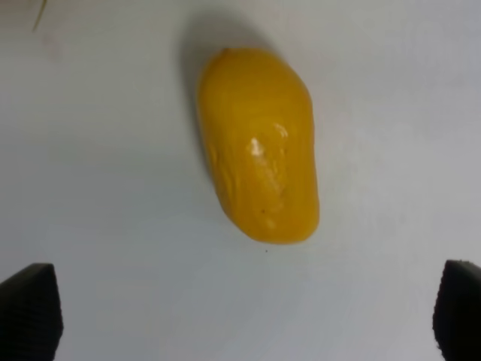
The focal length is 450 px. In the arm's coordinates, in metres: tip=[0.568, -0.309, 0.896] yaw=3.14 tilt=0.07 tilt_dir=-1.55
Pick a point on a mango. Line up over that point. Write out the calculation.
Mango: pixel (259, 142)
Spot straight below the gripper: (247, 171)
Error right in the picture: about 0.006 m
Error up in the picture: about 0.015 m
Picture right, in the arm's axes = (cos(yaw), sin(yaw)) = (cos(3.14), sin(3.14)) = (-1.000, 0.002)
Picture up, in the arm's axes = (-sin(yaw), cos(yaw)) = (-0.002, -1.000)
Move = error right * picture right + error up * picture up = 0.006 * (-1.000, 0.002) + 0.015 * (-0.002, -1.000) = (-0.006, -0.015) m
Goal = tip + move = (0.568, -0.309) + (-0.006, -0.015) = (0.562, -0.324) m
Length of the move = sqrt((-0.006)^2 + (-0.015)^2) = 0.016 m
Lined up before the move (within 0.02 m)? 0.016 < 0.02, so yes
